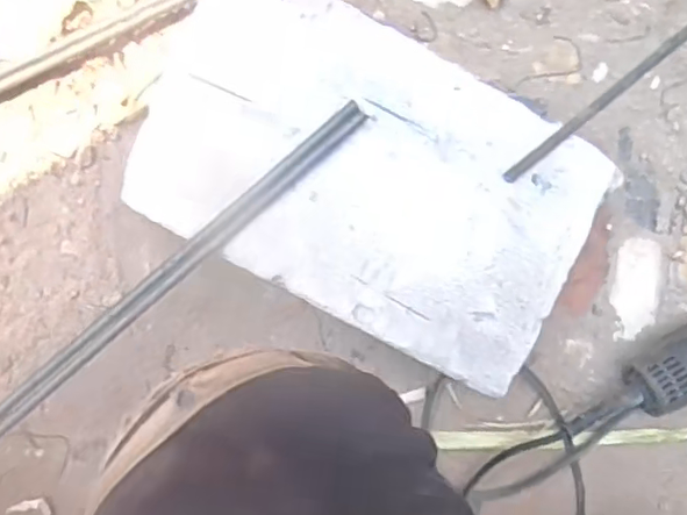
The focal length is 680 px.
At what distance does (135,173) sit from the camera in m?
0.48

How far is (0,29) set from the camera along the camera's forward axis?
1.673 feet

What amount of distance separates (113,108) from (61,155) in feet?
0.19

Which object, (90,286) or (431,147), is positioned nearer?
(431,147)

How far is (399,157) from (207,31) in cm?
15.7

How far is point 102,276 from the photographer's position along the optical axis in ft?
1.84

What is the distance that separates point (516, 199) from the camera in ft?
1.63

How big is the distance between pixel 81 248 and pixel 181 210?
134 mm

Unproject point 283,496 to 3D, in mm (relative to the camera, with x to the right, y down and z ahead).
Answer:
(-18, 71, 199)

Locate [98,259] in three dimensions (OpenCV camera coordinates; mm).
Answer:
(-201, 2, 560)

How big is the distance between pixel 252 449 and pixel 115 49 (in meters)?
0.44

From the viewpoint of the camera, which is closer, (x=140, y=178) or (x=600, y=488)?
(x=140, y=178)

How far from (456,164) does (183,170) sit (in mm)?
193

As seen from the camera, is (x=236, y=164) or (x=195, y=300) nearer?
(x=236, y=164)

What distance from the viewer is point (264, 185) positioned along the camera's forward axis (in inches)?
18.77

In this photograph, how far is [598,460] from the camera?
596mm

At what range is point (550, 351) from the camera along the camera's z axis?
0.60 metres

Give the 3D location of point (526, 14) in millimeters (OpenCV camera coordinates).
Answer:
(161, -213, 611)

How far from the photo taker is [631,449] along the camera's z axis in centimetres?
59.9

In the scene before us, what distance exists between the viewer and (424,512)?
239 mm

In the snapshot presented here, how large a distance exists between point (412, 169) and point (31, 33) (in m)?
0.30
